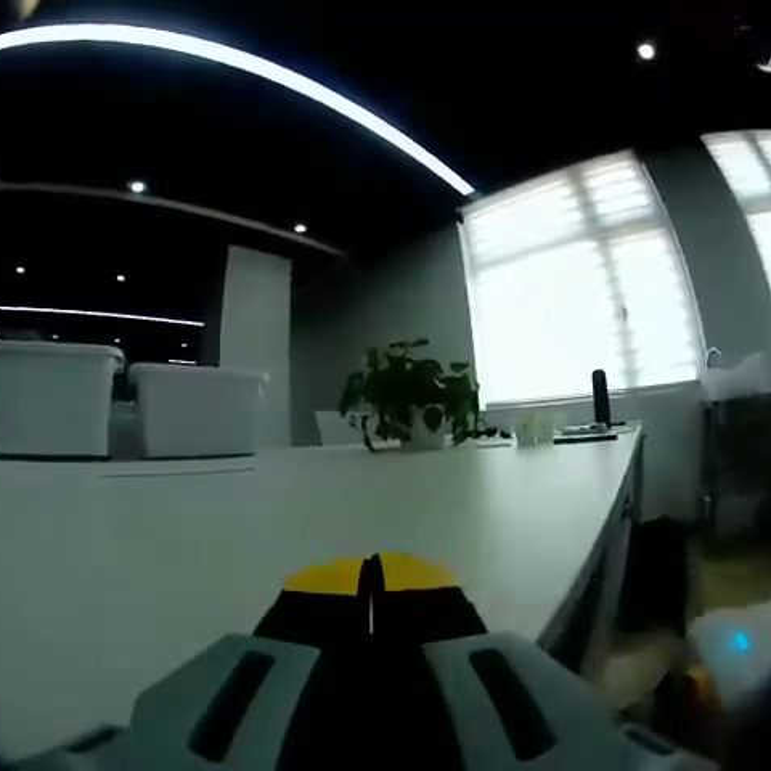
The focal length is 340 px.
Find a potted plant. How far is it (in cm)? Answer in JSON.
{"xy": [416, 400], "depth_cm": 94.1}
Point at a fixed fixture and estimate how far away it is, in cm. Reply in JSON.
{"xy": [448, 177], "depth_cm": 209.9}
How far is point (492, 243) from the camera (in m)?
2.477
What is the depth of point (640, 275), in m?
1.602
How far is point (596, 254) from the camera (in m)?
1.831
